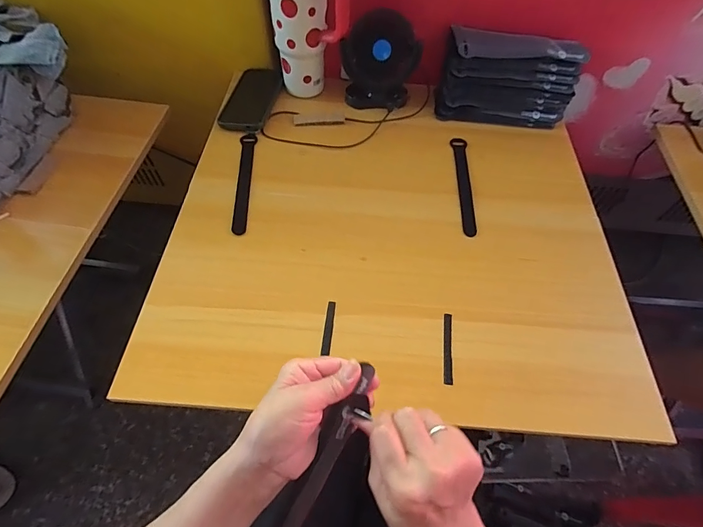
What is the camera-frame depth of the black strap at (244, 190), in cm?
57.1
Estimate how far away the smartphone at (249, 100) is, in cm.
66.0
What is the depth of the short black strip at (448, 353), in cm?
44.5
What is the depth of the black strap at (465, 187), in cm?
57.9
